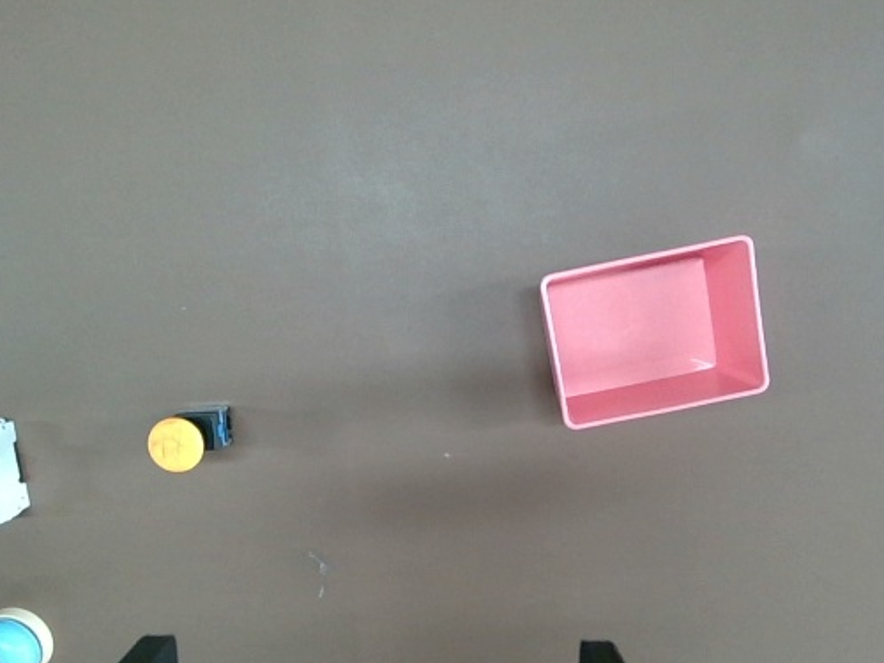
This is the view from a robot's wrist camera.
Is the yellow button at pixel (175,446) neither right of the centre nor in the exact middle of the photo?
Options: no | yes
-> yes
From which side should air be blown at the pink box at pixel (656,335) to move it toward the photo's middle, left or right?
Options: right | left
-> right
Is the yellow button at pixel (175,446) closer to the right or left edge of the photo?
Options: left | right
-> left
